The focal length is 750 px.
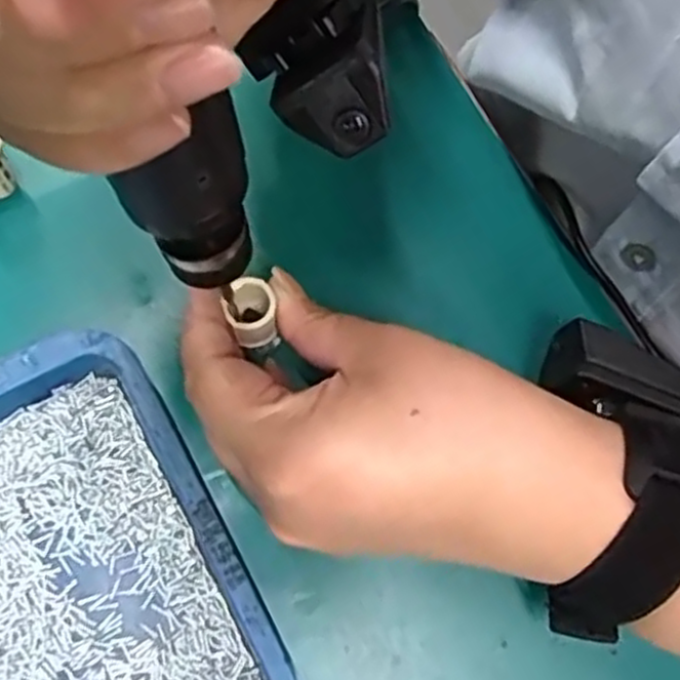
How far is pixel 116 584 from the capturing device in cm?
25.8

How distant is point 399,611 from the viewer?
0.869 feet

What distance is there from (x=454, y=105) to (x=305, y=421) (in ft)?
0.61

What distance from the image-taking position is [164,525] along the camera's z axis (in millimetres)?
257

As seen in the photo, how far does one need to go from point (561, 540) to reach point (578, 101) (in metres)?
0.13

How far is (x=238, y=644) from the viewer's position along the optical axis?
0.817ft

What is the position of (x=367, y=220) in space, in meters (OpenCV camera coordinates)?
(0.012, -0.052, 0.320)

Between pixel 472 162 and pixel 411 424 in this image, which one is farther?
pixel 472 162

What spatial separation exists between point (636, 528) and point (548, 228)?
15.5 centimetres

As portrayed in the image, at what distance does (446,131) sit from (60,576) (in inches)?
9.26

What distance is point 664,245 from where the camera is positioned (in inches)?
11.12

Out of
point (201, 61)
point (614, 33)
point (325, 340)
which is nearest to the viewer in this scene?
point (201, 61)

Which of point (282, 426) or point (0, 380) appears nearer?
point (282, 426)

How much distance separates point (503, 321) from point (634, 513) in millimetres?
117

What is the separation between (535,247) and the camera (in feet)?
1.05

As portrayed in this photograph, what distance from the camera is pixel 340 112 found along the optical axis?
214mm

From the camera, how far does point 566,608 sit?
234mm

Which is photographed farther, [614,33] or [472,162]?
[472,162]

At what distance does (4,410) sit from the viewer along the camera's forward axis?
0.27 metres

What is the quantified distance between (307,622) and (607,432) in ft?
0.40

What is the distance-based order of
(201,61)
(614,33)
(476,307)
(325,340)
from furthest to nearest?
(476,307)
(325,340)
(614,33)
(201,61)

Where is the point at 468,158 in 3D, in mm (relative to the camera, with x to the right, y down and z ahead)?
(57, -81, 330)

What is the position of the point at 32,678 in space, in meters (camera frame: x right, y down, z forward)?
(-0.100, 0.110, 0.247)
